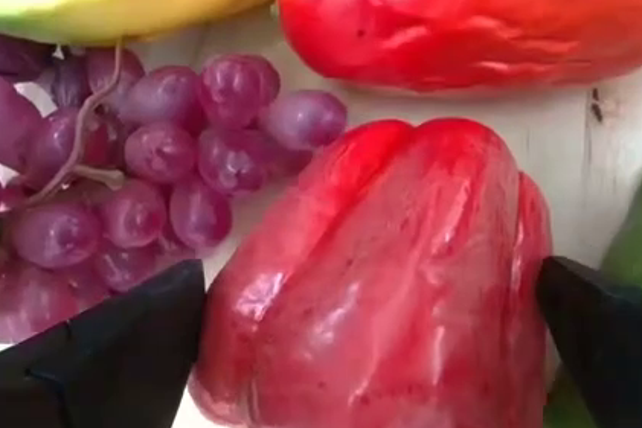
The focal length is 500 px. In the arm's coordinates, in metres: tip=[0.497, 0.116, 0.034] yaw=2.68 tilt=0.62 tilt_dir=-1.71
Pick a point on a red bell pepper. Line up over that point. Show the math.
Red bell pepper: at (372, 358)
Going straight down, the gripper lands at: (373, 282)
Gap right in the picture ≈ 0.003 m
Gap up in the picture ≈ -0.014 m
Picture right, in the arm's axes = (cos(yaw), sin(yaw)) = (cos(2.68), sin(2.68)) = (-0.895, 0.445)
Picture up, in the arm's axes = (-sin(yaw), cos(yaw)) = (-0.445, -0.895)
Move = gap right × picture right + gap up × picture up = 0.003 × (-0.895, 0.445) + (-0.014) × (-0.445, -0.895) = (0.004, 0.014) m
Target = tip + move = (0.497, 0.116) + (0.004, 0.014) = (0.501, 0.130) m
Length of the move = √(0.004² + 0.014²) = 0.015 m
Already lined up (within 0.02 m)? 0.015 < 0.02, so yes
